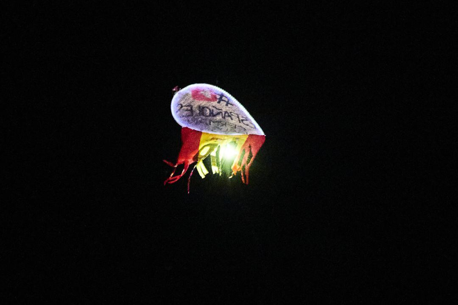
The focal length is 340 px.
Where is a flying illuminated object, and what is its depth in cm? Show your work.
Position in the image: (213, 132)
Edges: (183, 88), (247, 183)
Size in pixels = √((247 − 183)² + (183 − 88)²) = 115 px
True size ≈ 100.0 cm
Depth = focal length × true size ÷ size in pixels = 340 × 100.0 ÷ 115 = 295.7 cm
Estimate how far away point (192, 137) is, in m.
2.967
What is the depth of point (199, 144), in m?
3.012
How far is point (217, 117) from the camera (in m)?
2.925
